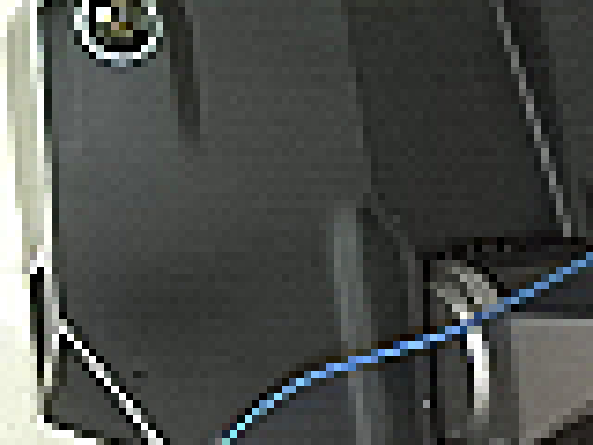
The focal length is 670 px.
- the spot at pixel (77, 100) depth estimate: 17.1 inches.
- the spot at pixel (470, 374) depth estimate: 16.0 inches.
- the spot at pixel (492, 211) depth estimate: 22.6 inches.
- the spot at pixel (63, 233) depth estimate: 16.7 inches.
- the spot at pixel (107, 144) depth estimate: 17.2 inches.
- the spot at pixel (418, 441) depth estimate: 16.8 inches.
